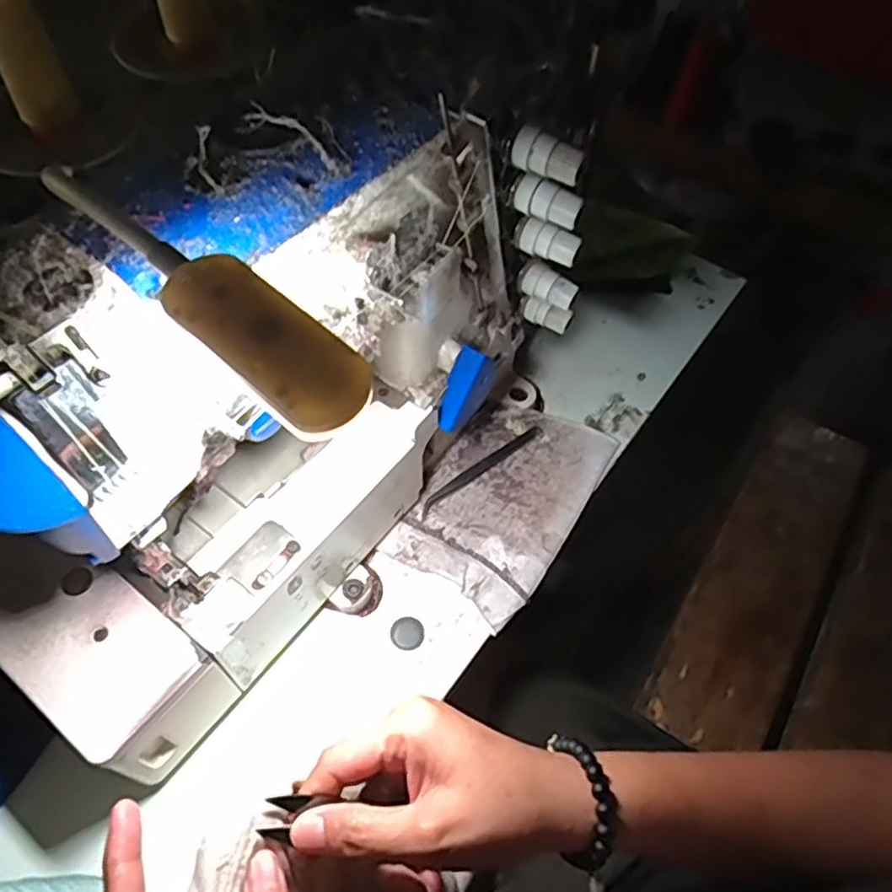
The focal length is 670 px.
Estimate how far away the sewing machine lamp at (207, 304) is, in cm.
23.2
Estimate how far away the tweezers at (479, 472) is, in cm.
58.2
